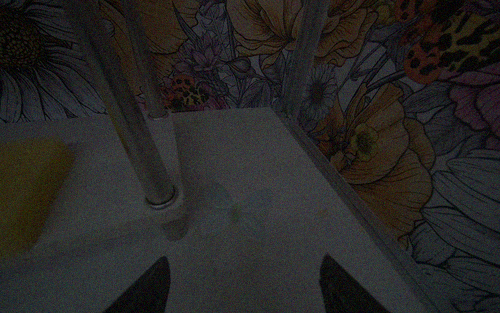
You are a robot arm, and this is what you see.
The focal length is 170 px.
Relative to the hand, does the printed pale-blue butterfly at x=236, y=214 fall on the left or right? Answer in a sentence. Compared with the jaws, the printed pale-blue butterfly at x=236, y=214 is off to the left.
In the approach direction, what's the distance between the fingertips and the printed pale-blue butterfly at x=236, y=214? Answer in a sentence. The forward distance from the fingertips along the tool axis to the printed pale-blue butterfly at x=236, y=214 is 12.6 centimeters.
